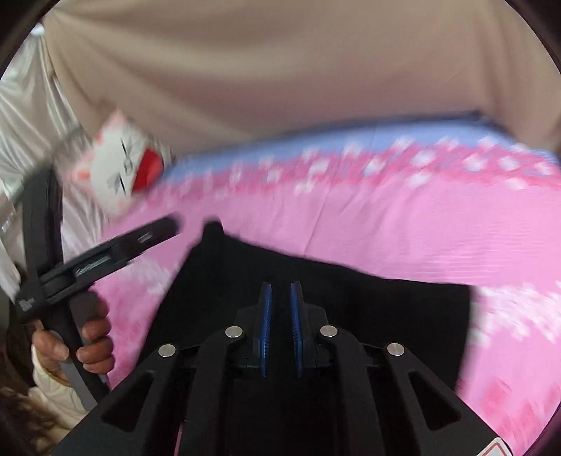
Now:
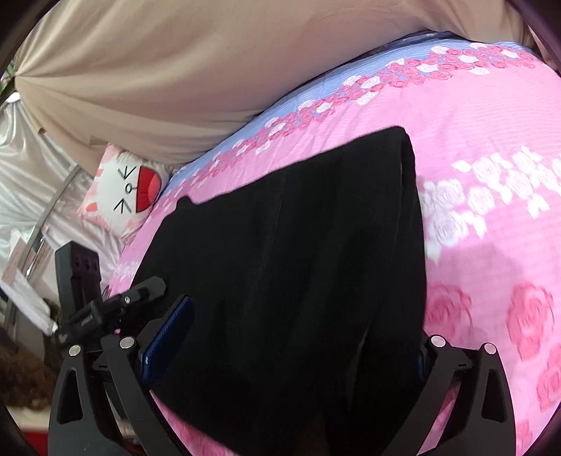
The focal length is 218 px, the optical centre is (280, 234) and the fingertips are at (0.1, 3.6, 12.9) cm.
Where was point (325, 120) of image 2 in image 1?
[379, 187]
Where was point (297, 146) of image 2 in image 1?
[348, 207]
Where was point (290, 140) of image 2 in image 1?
[337, 194]
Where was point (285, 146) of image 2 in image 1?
[333, 200]
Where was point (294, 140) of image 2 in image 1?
[343, 197]
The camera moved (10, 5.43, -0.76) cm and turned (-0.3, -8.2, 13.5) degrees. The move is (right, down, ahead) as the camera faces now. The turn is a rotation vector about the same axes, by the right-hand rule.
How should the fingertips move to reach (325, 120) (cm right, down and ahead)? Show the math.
Match in image 1: (379, 187)
Lens distortion: significant, but it mostly cancels in the depth
Without the rotation = (379, 187) rotated by (0.3, 8.2, -13.5) degrees = (404, 155)
Disparity in x = 404 - 325 = 79 px
Pixels from centre = 404 - 280 = 124 px
Depth = (focal length * move right - pixels from centre * move ahead) / disparity = (218 * 10 - 124 * (-0.76)) / 79 = (2180 - (-94.24)) / 79 = 2274.24 / 79 = 28.8 cm
Right of the camera ≈ 6.7 cm
Down from the camera ≈ -17.0 cm
From the fingertips = (right, down, depth) - fingertips = (6.7, -17.0, 28.8) - (0.1, 3.6, 12.9) = (6.6, -20.6, 15.9) cm
Between the fingers? no
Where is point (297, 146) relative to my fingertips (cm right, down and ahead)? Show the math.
Match in image 1: (348, 207)
Lens distortion: small
Without the rotation = (348, 207) rotated by (0.3, 8.2, -13.5) degrees = (375, 185)
Disparity in x = 375 - 297 = 78 px
Pixels from centre = 375 - 280 = 95 px
Depth = (focal length * move right - pixels from centre * move ahead) / disparity = (218 * 10 - 95 * (-0.76)) / 78 = (2180 - (-72.2)) / 78 = 2252.2 / 78 = 28.9 cm
Right of the camera ≈ 2.3 cm
Down from the camera ≈ -12.4 cm
From the fingertips = (right, down, depth) - fingertips = (2.3, -12.4, 28.9) - (0.1, 3.6, 12.9) = (2.2, -16.0, 16.0) cm
Between the fingers? no
